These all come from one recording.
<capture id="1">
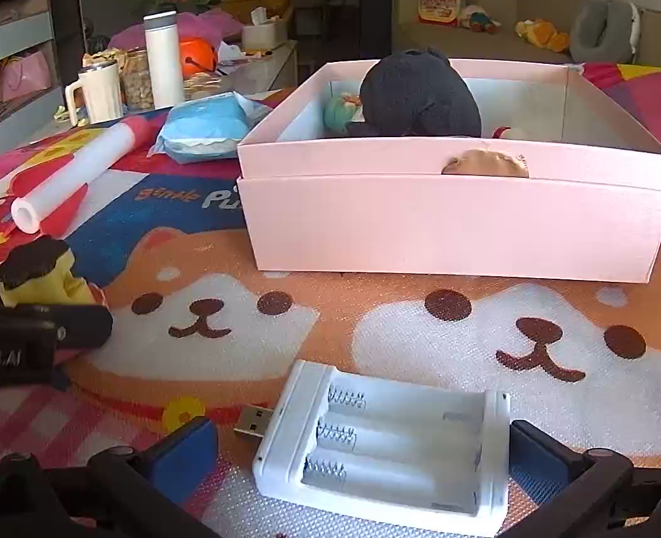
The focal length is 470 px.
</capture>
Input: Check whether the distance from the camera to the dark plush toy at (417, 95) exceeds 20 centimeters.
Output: yes
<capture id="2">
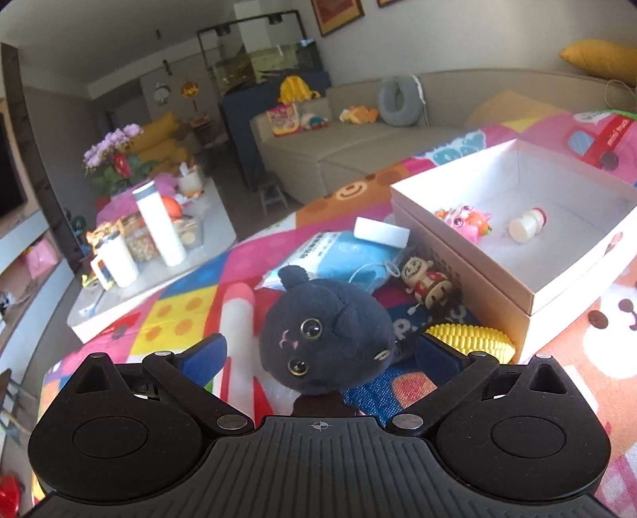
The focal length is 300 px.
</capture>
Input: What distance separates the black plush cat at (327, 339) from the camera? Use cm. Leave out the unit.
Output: 13.2
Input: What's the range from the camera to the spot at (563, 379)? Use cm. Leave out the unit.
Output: 6.2
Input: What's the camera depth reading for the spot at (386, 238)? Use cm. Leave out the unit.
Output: 24.5
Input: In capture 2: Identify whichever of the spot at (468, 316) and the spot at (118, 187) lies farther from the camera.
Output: spot at (118, 187)
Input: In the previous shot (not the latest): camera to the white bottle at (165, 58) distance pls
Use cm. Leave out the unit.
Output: 76.8
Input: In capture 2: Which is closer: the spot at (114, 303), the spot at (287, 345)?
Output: spot at (287, 345)
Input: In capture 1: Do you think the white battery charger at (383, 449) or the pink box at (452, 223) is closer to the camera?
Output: white battery charger
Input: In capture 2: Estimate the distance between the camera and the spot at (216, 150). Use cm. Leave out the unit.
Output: 361.6
